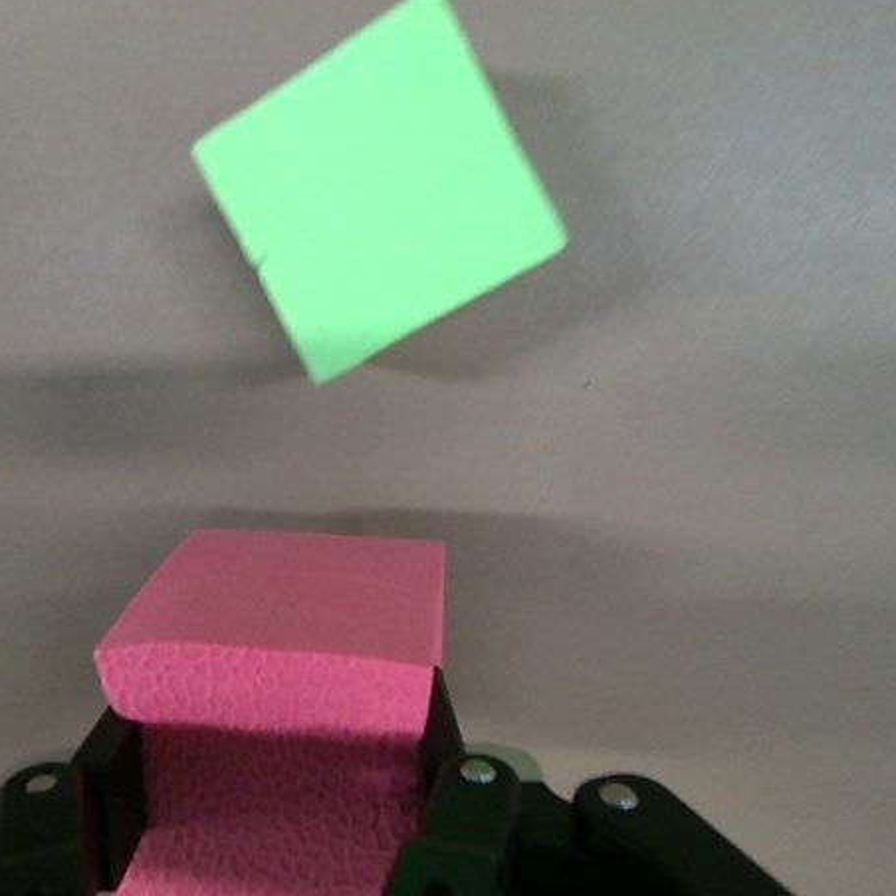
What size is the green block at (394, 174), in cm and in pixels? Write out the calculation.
True span ≈ 6.0 cm
Opposite edges: (247, 254), (504, 116)
Span in the image = √((504 − 247)² + (254 − 116)²) = 292 px
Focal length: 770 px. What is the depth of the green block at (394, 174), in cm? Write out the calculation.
Distance from the camera = focal length × true span ÷ span in the image = 770 × 6.0 ÷ 292 = 15.8 cm
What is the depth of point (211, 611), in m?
0.142
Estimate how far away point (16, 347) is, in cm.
24.6
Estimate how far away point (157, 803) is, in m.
0.137
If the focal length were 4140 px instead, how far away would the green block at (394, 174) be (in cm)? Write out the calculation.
Distance from the camera = focal length × true span ÷ span in the image = 4140 × 6.0 ÷ 292 = 85.1 cm
